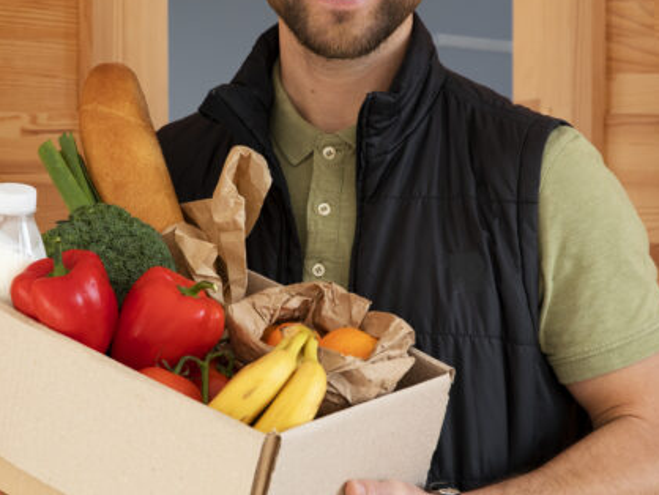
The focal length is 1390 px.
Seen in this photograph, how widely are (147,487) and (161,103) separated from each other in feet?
3.42

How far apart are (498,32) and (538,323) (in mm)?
1247

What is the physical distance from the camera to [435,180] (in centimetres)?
145

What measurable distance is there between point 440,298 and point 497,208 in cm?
11

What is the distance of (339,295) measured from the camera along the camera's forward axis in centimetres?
124

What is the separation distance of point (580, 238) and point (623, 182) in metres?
0.85

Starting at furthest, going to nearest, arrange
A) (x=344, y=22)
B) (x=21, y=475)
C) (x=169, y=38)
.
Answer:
1. (x=169, y=38)
2. (x=344, y=22)
3. (x=21, y=475)

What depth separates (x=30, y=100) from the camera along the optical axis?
1954 millimetres

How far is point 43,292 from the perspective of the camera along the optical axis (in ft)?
3.73

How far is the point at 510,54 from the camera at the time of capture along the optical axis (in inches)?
100

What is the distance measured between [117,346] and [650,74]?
1.28 metres

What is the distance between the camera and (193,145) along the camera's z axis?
1.63m

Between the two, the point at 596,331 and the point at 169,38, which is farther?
the point at 169,38

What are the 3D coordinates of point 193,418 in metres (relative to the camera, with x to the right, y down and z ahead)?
(-0.11, 0.13, 1.07)

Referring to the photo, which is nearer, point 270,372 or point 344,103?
point 270,372

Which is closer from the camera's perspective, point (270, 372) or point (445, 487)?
point (270, 372)

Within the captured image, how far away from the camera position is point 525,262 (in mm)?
1399

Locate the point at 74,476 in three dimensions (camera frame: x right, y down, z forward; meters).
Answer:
(-0.22, 0.20, 1.18)

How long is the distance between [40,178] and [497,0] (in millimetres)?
1012

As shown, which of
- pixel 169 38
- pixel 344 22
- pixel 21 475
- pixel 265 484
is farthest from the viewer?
pixel 169 38

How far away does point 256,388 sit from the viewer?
1.09 metres

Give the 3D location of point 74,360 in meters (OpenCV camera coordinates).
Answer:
(-0.21, 0.09, 1.13)

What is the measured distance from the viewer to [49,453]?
1.19 meters
